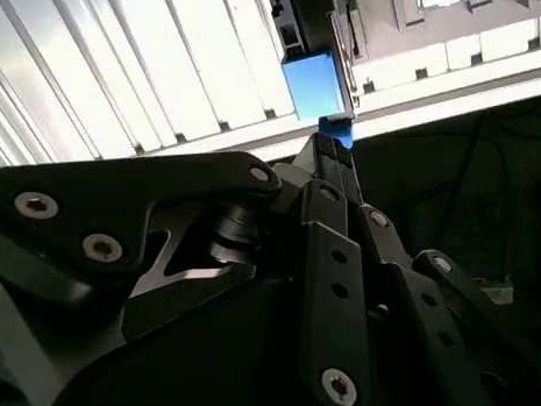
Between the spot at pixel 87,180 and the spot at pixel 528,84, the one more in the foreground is the spot at pixel 87,180.
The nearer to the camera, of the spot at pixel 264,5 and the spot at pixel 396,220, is the spot at pixel 264,5.
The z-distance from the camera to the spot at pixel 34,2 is 33 centimeters.
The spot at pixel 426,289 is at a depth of 10 centimeters.
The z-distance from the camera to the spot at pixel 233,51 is 34 centimeters.
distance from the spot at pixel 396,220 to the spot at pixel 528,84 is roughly 107 centimeters
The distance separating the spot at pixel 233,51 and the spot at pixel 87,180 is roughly 28 centimeters.
